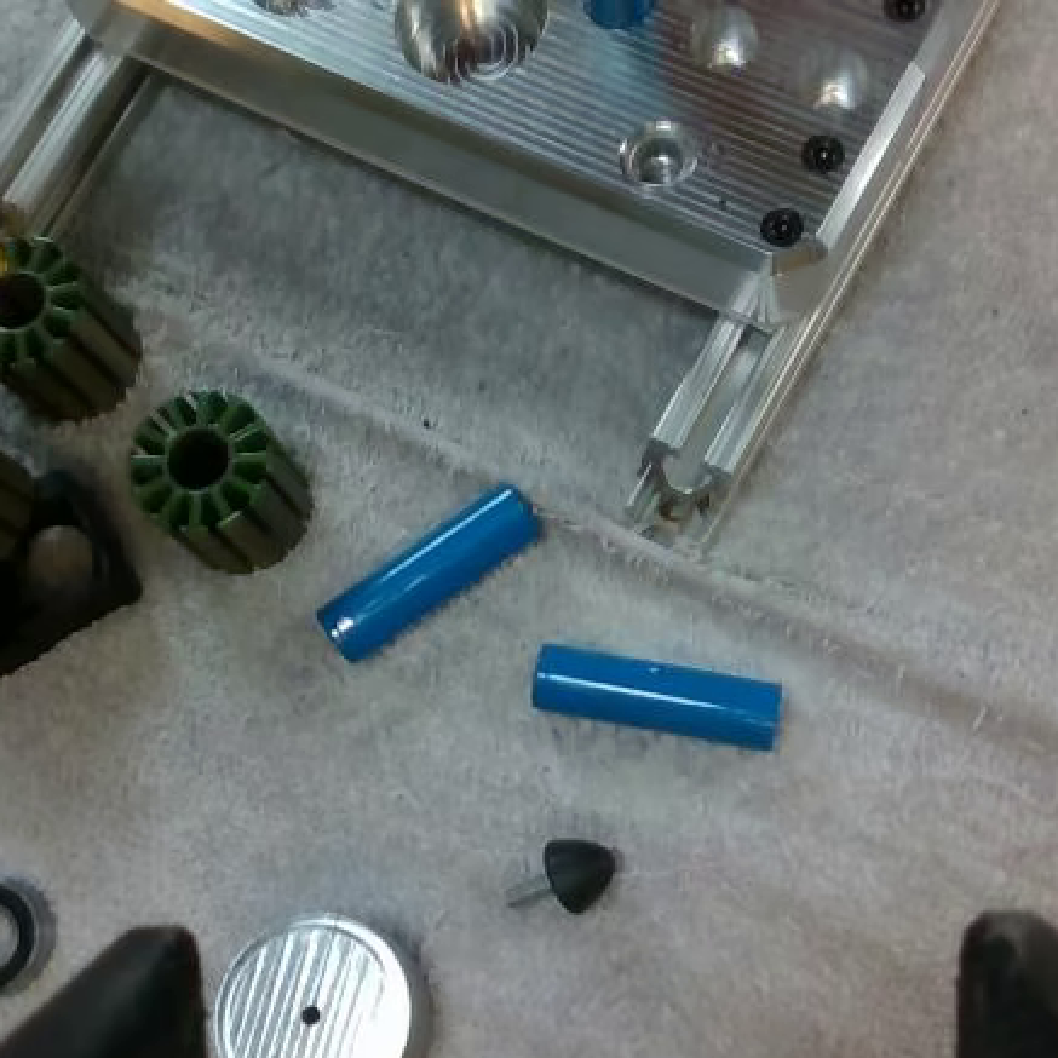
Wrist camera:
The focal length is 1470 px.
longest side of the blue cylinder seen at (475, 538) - 6.5 cm
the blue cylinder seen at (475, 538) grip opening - 1.7 cm
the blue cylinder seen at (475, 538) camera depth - 40.2 cm
